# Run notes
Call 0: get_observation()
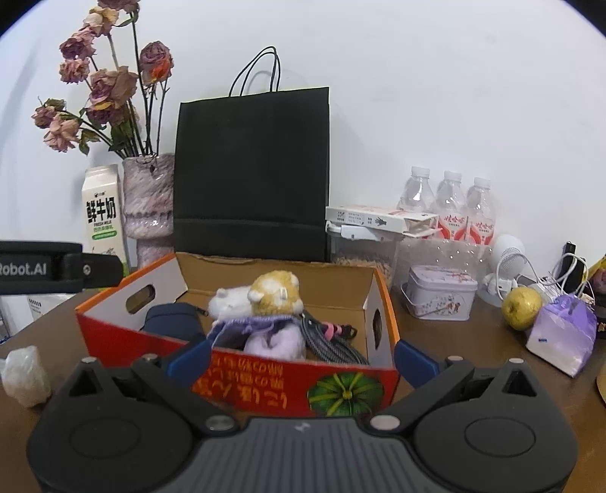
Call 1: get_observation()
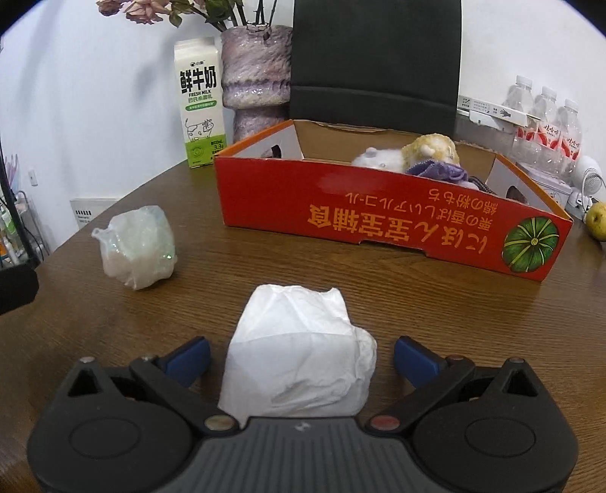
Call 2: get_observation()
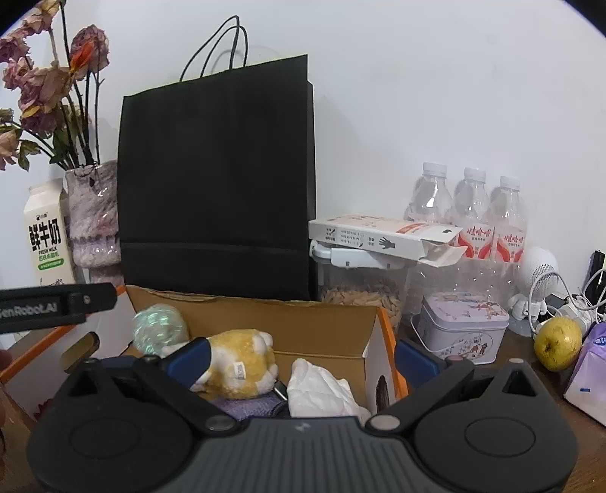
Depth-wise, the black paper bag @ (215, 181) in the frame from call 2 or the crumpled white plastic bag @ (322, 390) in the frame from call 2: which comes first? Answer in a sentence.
The crumpled white plastic bag is closest.
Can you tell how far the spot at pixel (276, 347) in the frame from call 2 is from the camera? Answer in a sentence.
The depth is 12.4 inches.
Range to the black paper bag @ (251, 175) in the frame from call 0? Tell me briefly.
15.2 inches, roughly.
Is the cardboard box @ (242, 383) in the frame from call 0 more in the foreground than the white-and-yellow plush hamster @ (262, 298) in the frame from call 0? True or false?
True
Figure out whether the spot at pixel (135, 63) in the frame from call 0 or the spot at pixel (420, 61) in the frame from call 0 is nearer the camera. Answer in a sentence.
The closer one is the spot at pixel (420, 61) in the frame from call 0.
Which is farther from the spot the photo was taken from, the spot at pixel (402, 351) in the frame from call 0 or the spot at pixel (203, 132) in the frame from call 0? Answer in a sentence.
It would be the spot at pixel (203, 132) in the frame from call 0.
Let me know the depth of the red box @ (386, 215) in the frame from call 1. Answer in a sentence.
That's 8.3 inches.
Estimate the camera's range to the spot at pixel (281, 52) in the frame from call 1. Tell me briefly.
13.4 inches, roughly.
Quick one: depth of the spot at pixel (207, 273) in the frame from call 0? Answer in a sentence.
It's roughly 17.0 inches from the lens.
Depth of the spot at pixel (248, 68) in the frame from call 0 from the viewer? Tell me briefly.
16.6 inches from the camera.
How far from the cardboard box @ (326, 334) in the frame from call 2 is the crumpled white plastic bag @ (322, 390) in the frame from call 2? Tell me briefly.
About 3.9 inches, straight-line.
